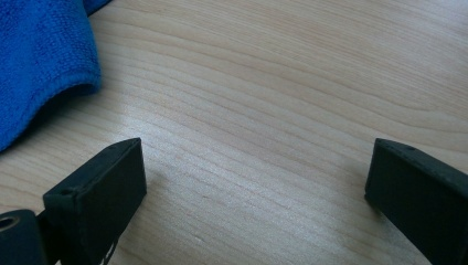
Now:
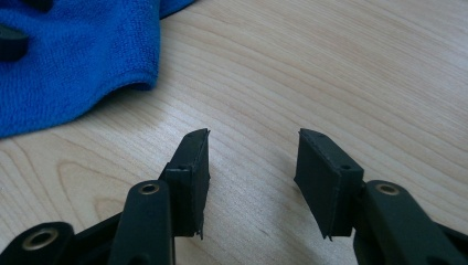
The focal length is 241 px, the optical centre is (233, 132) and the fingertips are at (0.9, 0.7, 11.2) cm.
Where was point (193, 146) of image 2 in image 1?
[105, 161]
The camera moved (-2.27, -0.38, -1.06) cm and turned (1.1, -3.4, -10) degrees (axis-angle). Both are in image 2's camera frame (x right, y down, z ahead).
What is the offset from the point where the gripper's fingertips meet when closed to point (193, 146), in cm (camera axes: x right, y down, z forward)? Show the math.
Match in image 1: (105, 161)
Lens distortion: small
Without the rotation = (105, 161) rotated by (-1.1, 3.4, 10) degrees = (119, 144)
Shift in x = 119 - 193 = -74 px
Pixels from centre = 119 - 233 = -114 px
Depth = (focal length * move right - pixels from centre * move ahead) / shift = (241 * (-2.27) - (-114) * (-1.06)) / (-74) = (-547.07 - 120.84) / (-74) = -667.91 / (-74) = 9.0 cm
Right of the camera = (x - centre x) * depth / focal length = (193 - 233) * 9.0 / 241 = -1.5 cm
Down from the camera = (y - centre y) * depth / focal length = (146 - 132) * 9.0 / 241 = 0.5 cm
Offset = (right, down, depth) - fingertips = (-1.5, 0.5, 9.0) - (0.9, 0.7, 11.2) = (-2.4, -0.2, -2.2) cm
Would the fingertips close on that exact spot? maybe
